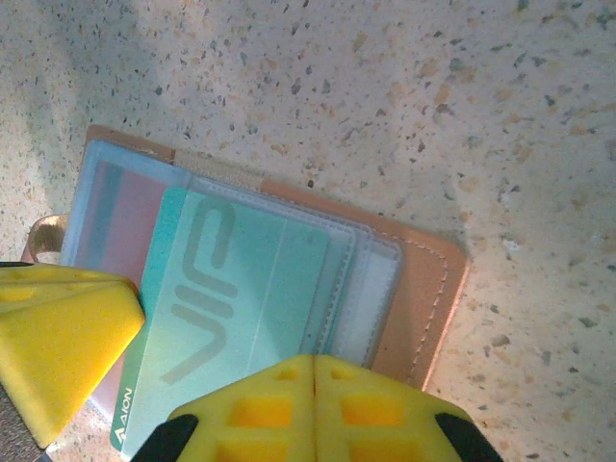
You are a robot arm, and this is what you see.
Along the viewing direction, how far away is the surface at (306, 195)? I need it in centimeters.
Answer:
10.3 cm
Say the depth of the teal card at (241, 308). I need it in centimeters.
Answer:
10.5 cm
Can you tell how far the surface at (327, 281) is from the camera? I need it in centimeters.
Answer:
9.4 cm
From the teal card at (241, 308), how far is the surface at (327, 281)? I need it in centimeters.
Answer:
2.7 cm
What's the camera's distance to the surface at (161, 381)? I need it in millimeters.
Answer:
117 mm
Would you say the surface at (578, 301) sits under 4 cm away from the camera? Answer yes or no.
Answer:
No
